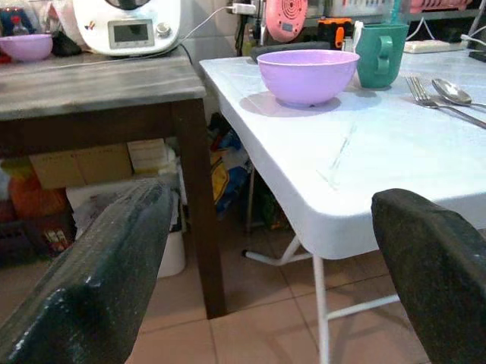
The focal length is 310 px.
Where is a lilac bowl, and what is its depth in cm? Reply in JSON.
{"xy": [306, 77], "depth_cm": 38.4}
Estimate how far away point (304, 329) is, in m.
0.89
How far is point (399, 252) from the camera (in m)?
0.08
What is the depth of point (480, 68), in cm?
62.6
